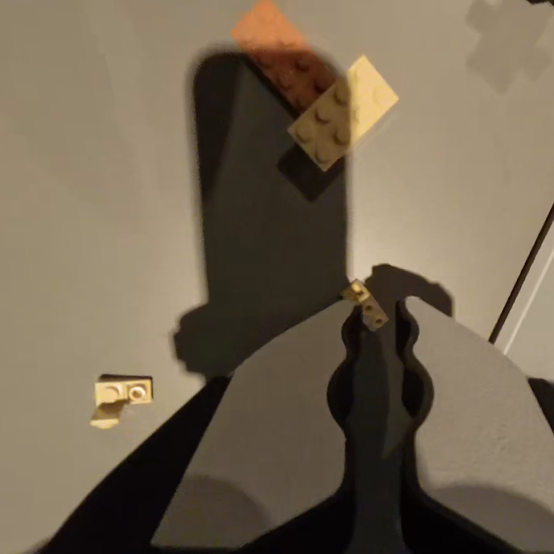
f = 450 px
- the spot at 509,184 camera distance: 154mm
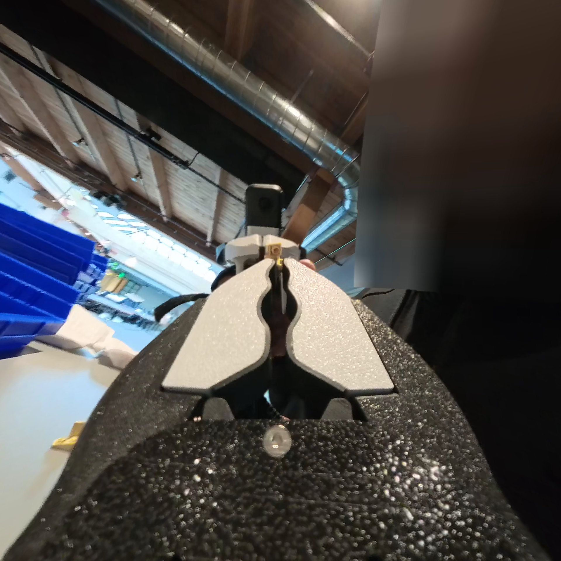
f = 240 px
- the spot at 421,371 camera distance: 68mm
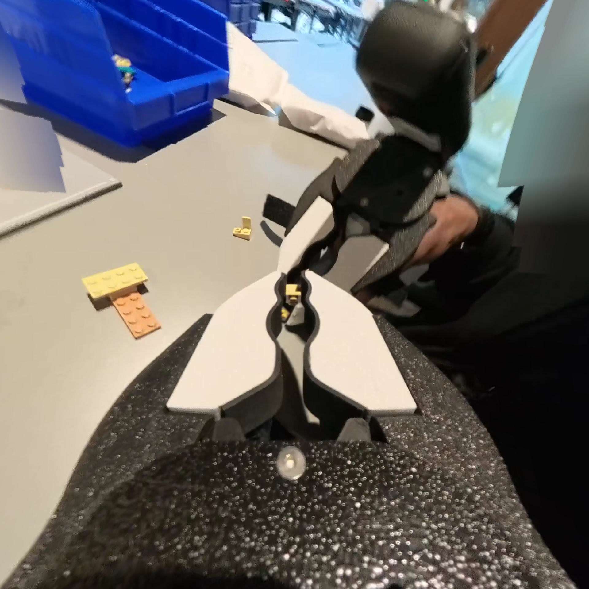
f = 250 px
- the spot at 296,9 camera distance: 3731mm
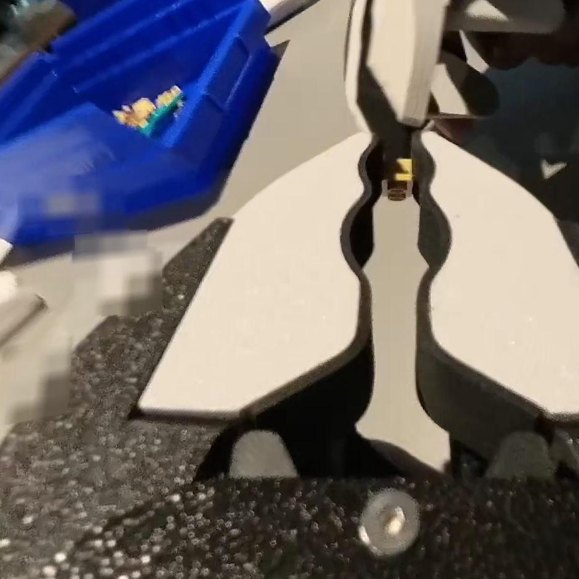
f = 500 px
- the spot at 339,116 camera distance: 346mm
